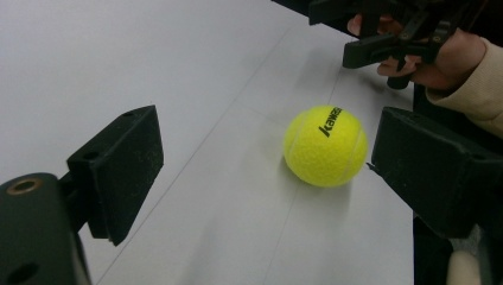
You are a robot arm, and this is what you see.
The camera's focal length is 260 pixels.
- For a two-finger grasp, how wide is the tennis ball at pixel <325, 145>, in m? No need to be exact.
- About 0.06 metres.
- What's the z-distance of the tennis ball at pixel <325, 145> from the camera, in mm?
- About 185 millimetres.
